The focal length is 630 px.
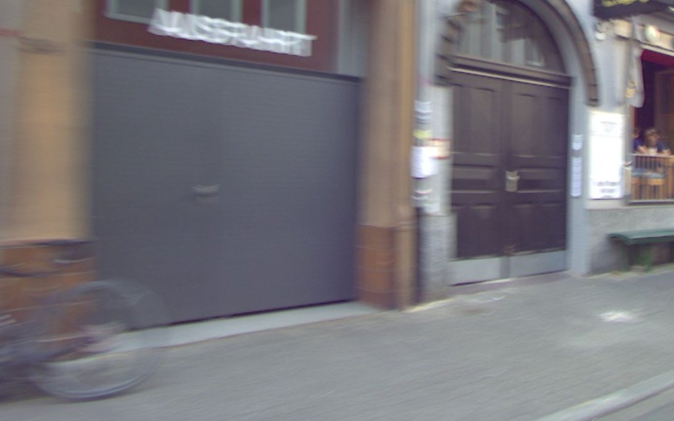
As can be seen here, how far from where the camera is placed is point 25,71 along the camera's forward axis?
4.62m

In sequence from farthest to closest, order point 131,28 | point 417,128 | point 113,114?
point 131,28, point 417,128, point 113,114

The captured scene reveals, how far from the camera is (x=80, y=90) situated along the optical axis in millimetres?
4856

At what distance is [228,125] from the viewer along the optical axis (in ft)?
19.0

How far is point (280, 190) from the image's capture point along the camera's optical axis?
239 inches

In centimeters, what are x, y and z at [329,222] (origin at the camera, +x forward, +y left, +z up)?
(637, 6, -11)

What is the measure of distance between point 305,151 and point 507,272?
3.03m

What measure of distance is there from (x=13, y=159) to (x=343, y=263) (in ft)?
9.88

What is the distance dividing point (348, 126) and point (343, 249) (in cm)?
120

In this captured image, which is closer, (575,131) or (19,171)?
(19,171)

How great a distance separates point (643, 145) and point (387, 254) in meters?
5.51

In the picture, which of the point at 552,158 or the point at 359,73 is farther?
the point at 552,158

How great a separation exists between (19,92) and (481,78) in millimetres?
4630

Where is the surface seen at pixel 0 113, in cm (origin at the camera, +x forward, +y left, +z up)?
(459, 221, 63)

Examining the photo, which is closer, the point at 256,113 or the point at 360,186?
the point at 256,113

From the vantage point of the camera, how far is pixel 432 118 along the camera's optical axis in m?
6.47

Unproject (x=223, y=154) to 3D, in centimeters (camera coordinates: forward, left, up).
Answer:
(582, 99, 48)

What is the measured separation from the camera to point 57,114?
474 centimetres

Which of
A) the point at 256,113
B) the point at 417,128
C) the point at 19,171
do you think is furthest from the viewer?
the point at 417,128

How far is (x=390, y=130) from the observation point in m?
6.22

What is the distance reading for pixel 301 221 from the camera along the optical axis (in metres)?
6.21

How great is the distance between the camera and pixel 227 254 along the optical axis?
5.82 metres

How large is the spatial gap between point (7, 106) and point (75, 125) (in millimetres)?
627
